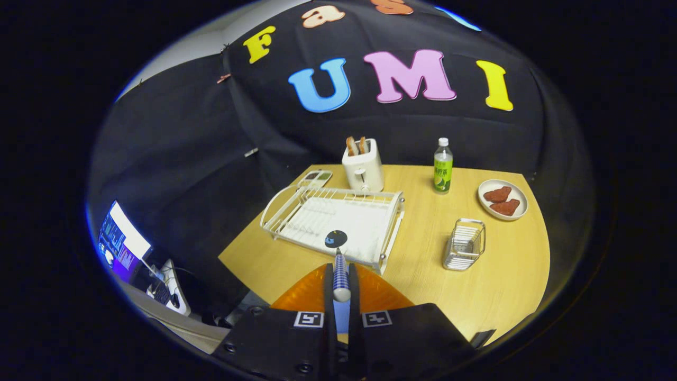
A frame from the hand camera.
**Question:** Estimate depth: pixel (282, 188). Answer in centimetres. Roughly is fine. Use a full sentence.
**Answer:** Looking through the camera, pixel (282, 188) is about 116cm away.

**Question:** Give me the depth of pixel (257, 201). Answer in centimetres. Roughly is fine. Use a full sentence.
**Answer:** Along the camera's viewing axis, pixel (257, 201) is 106cm out.

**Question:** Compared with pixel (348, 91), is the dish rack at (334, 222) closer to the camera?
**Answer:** Yes

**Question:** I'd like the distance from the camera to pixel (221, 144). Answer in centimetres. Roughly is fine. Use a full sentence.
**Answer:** The distance between the lens and pixel (221, 144) is 80cm.

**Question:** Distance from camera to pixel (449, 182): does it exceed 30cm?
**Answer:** Yes

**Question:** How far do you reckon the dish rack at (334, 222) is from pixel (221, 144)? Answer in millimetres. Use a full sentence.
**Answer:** In the real scene, the dish rack at (334, 222) and pixel (221, 144) are separated by 876mm, point to point.

